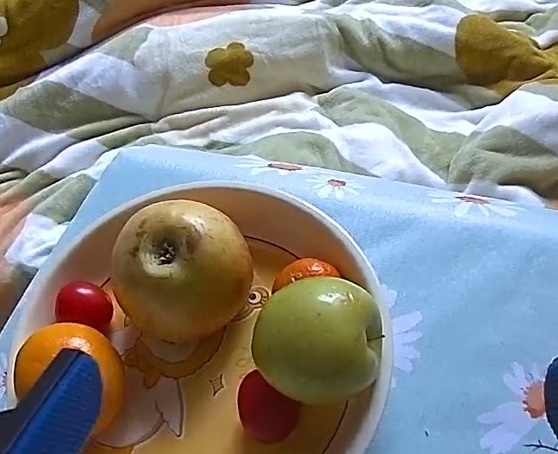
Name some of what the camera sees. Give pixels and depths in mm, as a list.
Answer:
- flowered quilt (318, 50): 662 mm

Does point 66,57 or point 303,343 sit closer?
point 303,343

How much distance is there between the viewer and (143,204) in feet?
1.00

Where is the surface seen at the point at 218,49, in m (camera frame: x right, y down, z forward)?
(-0.084, -0.238, 0.687)

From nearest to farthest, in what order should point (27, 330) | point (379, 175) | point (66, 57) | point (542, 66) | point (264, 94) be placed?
point (27, 330) → point (379, 175) → point (542, 66) → point (264, 94) → point (66, 57)

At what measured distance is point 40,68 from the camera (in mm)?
770

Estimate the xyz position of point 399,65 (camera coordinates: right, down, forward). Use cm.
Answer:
(15.4, -20.8, 64.8)

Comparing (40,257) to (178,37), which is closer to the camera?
(40,257)

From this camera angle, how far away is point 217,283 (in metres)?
0.25

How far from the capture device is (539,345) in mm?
247

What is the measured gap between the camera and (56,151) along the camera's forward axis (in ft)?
2.27

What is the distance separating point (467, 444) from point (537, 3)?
2.390 ft

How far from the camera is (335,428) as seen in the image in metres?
0.23

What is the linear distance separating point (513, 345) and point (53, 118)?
2.201 ft

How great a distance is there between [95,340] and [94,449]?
61mm

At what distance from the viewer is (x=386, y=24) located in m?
0.66

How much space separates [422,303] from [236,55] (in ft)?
1.65

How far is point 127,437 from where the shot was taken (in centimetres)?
25.2
